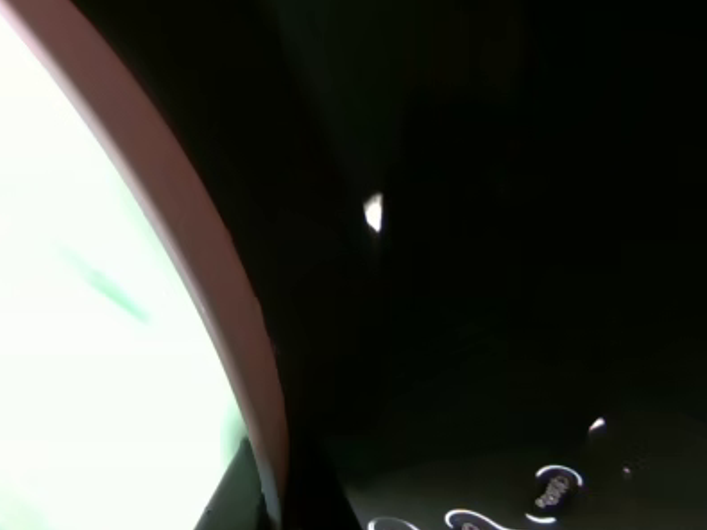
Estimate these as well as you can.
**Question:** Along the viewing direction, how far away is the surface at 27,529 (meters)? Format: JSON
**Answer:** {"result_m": 0.153}

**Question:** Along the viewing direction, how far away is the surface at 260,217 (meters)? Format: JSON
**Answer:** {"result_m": 0.084}

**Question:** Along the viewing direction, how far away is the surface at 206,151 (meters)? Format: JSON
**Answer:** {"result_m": 0.081}

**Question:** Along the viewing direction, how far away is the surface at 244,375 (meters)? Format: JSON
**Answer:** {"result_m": 0.074}

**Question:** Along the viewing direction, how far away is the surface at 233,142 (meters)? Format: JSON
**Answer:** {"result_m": 0.080}

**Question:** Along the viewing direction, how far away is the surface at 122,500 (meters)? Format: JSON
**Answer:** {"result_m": 0.130}

